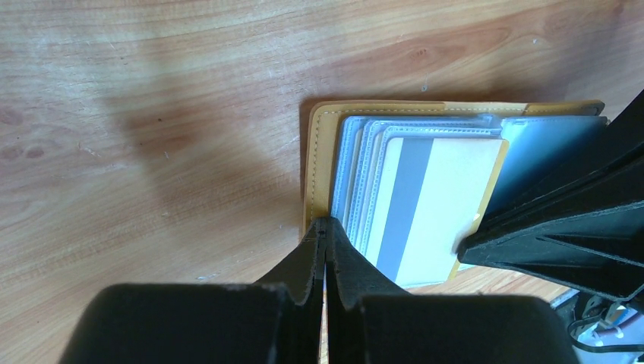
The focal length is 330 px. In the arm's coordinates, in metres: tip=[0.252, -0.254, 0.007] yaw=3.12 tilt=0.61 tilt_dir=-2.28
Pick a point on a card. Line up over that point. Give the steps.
Card: at (444, 205)
Spot straight below the gripper: (320, 218)
Offset right in the image ~ 0.049 m
Offset up in the image ~ 0.010 m
Image right, in the arm's axes = (cos(yaw), sin(yaw)) = (cos(3.12), sin(3.12)) = (-1.000, 0.022)
Image up, in the arm's axes = (-sin(yaw), cos(yaw)) = (-0.022, -1.000)
Move = offset right * image right + offset up * image up = 0.049 * (-1.000, 0.022) + 0.010 * (-0.022, -1.000) = (-0.049, -0.009) m
Target = tip + move = (0.252, -0.254) + (-0.049, -0.009) = (0.203, -0.263) m
Distance to move = sqrt((-0.049)**2 + (-0.009)**2) = 0.050 m
Lined up before the move (within 0.02 m)? 0.050 >= 0.02, so no
